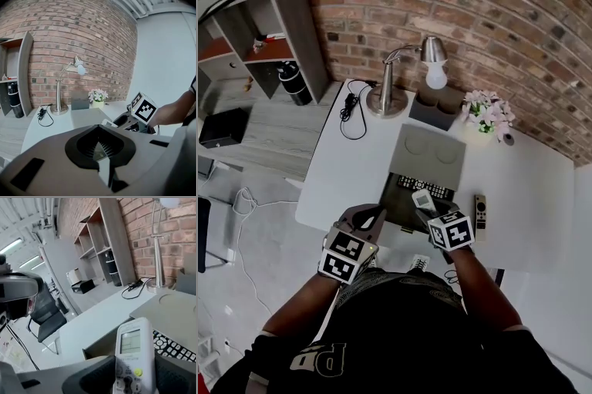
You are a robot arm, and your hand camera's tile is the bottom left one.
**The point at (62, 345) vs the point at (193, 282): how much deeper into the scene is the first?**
126 millimeters

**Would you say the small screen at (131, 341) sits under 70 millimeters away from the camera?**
no

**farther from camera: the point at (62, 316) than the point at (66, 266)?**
no

